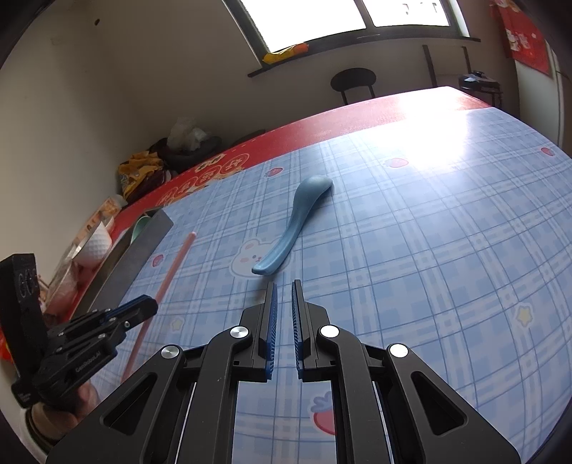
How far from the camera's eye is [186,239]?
29.8 centimetres

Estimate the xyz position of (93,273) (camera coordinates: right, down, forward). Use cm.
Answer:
(-50.9, 9.9, 42.8)

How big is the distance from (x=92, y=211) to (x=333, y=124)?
105.7cm

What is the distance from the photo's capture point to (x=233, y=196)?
1.077 ft

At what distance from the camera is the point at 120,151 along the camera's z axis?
93.8 centimetres

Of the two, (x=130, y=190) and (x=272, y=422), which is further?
(x=130, y=190)

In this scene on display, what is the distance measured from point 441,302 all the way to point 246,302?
0.147 meters

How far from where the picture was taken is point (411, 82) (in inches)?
34.29

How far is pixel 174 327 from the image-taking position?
0.186 meters

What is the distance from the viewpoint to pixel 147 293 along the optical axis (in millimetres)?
246

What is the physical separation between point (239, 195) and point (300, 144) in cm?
15.2

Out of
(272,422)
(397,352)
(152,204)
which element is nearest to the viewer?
(397,352)

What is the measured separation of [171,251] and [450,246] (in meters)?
0.331

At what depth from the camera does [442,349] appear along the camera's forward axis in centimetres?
8.9

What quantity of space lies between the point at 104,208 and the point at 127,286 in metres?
0.676

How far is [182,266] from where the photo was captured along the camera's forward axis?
0.836ft

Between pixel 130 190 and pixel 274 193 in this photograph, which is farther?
pixel 130 190

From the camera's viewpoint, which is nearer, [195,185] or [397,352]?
[397,352]

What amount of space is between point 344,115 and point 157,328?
497mm

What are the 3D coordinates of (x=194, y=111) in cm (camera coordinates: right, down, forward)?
(-52.2, -75.3, 109.4)

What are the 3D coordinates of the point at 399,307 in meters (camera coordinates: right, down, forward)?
(0.074, 0.044, 0.121)

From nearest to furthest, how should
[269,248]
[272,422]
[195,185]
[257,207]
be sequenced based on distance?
[272,422]
[269,248]
[257,207]
[195,185]

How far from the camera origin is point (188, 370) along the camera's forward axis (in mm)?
62
